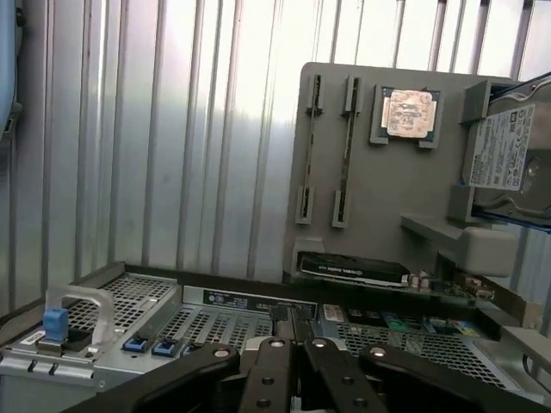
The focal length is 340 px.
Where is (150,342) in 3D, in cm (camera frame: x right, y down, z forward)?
(-8.9, 9.5, 24.2)

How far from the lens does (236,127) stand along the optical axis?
0.355m

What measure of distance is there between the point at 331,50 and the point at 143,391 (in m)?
0.342

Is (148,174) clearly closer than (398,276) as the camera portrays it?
No

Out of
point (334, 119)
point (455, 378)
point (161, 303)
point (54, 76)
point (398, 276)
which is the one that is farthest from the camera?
point (54, 76)

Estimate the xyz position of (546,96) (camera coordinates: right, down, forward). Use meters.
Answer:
(0.183, -0.077, 0.225)

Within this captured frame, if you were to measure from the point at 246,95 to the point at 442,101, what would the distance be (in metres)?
0.191

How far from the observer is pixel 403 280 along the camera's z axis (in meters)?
0.280

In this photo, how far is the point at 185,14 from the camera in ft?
1.138

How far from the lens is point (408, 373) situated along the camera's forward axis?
8.9cm

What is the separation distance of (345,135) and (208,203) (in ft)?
0.523

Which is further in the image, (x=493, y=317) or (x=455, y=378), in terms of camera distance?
(x=493, y=317)

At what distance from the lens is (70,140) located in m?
0.369

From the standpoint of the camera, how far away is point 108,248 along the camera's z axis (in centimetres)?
38.0

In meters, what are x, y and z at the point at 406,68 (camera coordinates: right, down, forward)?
(0.132, -0.142, 0.335)

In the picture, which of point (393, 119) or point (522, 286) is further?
point (522, 286)

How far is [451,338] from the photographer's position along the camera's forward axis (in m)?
0.301

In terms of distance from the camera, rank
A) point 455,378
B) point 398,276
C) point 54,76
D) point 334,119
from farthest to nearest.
point 54,76
point 334,119
point 398,276
point 455,378

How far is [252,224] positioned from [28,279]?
0.268 meters

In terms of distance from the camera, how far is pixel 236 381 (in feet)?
0.306

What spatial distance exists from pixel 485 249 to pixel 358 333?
0.432 feet

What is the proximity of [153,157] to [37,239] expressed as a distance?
16.6 centimetres

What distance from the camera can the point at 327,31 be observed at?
0.338 meters
